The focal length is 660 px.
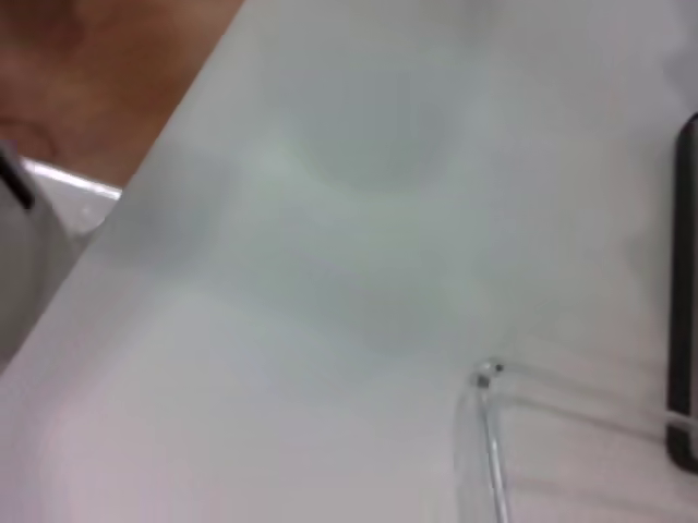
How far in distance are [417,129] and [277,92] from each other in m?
0.070

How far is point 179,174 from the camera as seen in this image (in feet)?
0.975

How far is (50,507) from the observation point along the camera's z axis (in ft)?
0.781

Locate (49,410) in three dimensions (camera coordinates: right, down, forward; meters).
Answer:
(-0.115, 0.055, 0.251)

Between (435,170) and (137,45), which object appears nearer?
(435,170)

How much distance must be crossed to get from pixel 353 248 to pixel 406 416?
76mm

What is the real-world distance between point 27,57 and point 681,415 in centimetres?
117.7

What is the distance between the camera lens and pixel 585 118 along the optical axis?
338 millimetres

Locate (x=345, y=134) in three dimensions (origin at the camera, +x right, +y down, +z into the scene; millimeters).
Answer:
(-5, -62, 316)

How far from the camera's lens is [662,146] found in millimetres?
337

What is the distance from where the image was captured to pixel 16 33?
1149mm

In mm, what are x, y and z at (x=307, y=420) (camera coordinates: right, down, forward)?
(-20, 62, 261)

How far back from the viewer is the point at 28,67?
3.693 feet

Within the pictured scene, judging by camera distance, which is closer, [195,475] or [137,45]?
[195,475]

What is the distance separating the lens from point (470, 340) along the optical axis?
28.3 centimetres

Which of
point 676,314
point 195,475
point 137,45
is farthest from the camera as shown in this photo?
point 137,45

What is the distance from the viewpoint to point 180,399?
25.8 cm

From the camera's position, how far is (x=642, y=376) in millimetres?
286

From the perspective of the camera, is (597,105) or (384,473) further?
(597,105)

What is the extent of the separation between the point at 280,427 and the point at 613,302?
0.157 metres

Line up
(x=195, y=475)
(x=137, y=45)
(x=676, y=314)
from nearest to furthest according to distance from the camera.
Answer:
(x=195, y=475) < (x=676, y=314) < (x=137, y=45)

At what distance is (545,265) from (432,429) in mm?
94

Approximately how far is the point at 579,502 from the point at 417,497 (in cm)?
6.5
